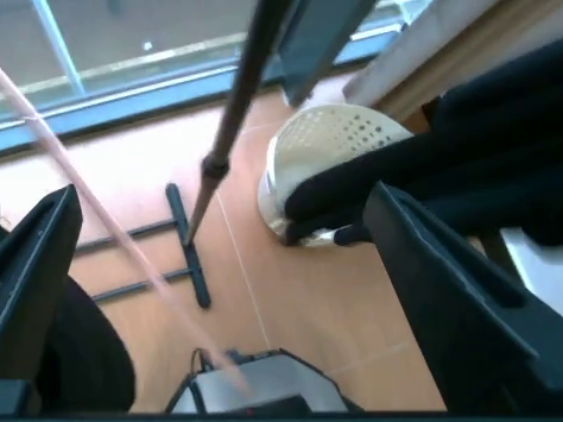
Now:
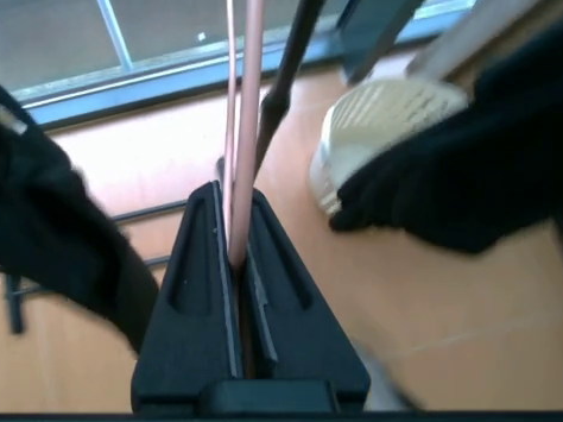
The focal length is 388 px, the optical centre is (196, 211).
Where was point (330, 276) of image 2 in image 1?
[284, 294]
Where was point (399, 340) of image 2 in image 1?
[351, 352]
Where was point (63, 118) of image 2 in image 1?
[5, 148]
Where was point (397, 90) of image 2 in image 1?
[336, 114]
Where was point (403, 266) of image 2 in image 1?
[351, 280]
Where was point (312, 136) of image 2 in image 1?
[259, 158]
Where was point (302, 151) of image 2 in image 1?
[250, 172]
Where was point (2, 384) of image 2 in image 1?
out of view
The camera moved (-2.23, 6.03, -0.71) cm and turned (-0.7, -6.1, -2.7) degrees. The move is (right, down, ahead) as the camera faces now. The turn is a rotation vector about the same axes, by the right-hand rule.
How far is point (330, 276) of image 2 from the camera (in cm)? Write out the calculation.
In image 1: (284, 294)
Lens distortion: small
With the camera's turn undone = (284, 294) rotated by (0.7, 6.1, 2.7) degrees = (324, 297)
Disparity in y = 297 - 276 = 21 px
Pixels from centre = 297 - 211 = 86 px
Depth = (focal length × move down - pixels from centre × move ahead) / disparity = (388 × 6.03 - 86 × (-0.71)) / 21 = (2339.64 - (-61.06)) / 21 = 2400.7 / 21 = 114.3 cm
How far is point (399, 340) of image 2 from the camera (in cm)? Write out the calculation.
In image 1: (351, 352)
Lens distortion: small
With the camera's turn undone = (351, 352) rotated by (0.7, 6.1, 2.7) degrees = (393, 362)
Disparity in y = 362 - 340 = 22 px
Pixels from centre = 362 - 211 = 151 px
Depth = (focal length × move down - pixels from centre × move ahead) / disparity = (388 × 6.03 - 151 × (-0.71)) / 22 = (2339.64 - (-107.21)) / 22 = 2446.85 / 22 = 111.2 cm
